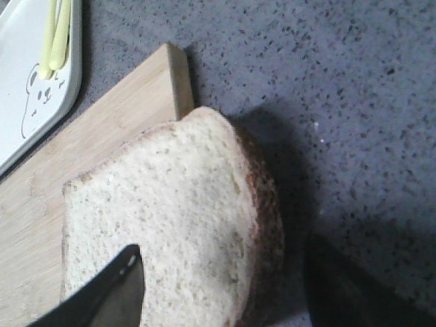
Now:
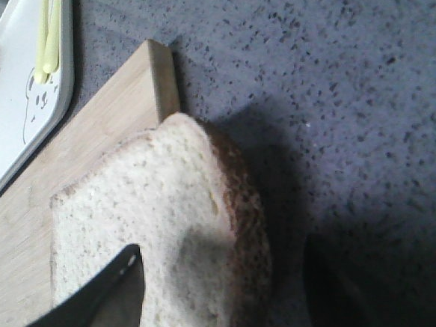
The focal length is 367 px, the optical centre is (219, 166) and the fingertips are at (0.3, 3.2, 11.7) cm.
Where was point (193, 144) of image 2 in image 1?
[217, 134]
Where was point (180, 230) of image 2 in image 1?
[203, 208]
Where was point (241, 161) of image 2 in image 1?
[259, 150]
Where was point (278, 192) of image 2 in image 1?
[287, 181]
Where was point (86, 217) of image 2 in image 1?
[103, 200]
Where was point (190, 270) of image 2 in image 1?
[212, 242]
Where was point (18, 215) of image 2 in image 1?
[17, 205]
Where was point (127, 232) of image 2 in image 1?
[148, 212]
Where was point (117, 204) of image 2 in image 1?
[137, 188]
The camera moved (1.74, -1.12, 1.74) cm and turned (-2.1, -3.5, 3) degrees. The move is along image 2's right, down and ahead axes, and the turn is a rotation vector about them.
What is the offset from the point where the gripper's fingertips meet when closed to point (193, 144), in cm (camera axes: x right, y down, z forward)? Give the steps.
Same point in image 1: (217, 134)
Lens distortion: small
Without the rotation = (217, 134) rotated by (2.1, 3.5, -3) degrees = (237, 120)
Shift in x = 237 − 193 = 44 px
Pixels from centre = 237 − 219 = 18 px
Depth = (focal length × move right − pixels from centre × move ahead) / shift = (367 × 1.74 − 18 × 1.74) / 44 = (638.58 − 31.32) / 44 = 607.26 / 44 = 13.8 cm
Right of the camera = (x − centre x) × depth / focal length = (193 − 219) × 13.8 / 367 = -1.0 cm
Down from the camera = (y − centre y) × depth / focal length = (144 − 166) × 13.8 / 367 = -0.8 cm
From the fingertips = (right, down, depth) − fingertips = (-1.0, -0.8, 13.8) − (0.3, 3.2, 11.7) = (-1.3, -4.0, 2.1) cm
Between the fingers? no
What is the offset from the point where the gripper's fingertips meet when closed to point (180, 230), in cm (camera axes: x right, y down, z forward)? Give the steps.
Same point in image 1: (203, 208)
Lens distortion: small
Without the rotation = (203, 208) rotated by (2.1, 3.5, -3) degrees = (227, 195)
Shift in x = 227 − 180 = 47 px
Pixels from centre = 227 − 219 = 8 px
Depth = (focal length × move right − pixels from centre × move ahead) / shift = (367 × 1.74 − 8 × 1.74) / 47 = (638.58 − 13.92) / 47 = 624.66 / 47 = 13.3 cm
Right of the camera = (x − centre x) × depth / focal length = (180 − 219) × 13.3 / 367 = -1.4 cm
Down from the camera = (y − centre y) × depth / focal length = (230 − 166) × 13.3 / 367 = 2.3 cm
From the fingertips = (right, down, depth) − fingertips = (-1.4, 2.3, 13.3) − (0.3, 3.2, 11.7) = (-1.7, -0.9, 1.6) cm
Between the fingers? no
